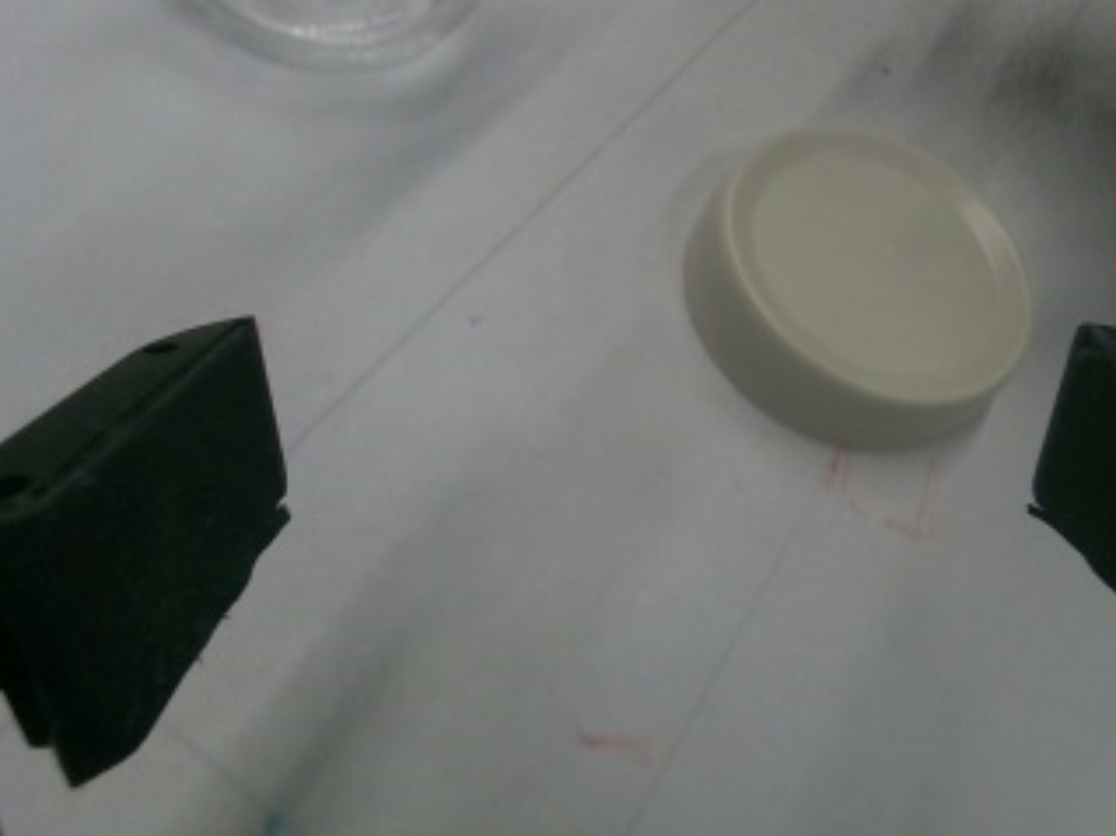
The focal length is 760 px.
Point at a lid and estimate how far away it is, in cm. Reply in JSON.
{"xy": [858, 285], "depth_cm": 17.4}
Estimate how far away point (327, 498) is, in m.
0.144
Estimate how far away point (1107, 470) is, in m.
0.075
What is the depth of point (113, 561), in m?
0.061
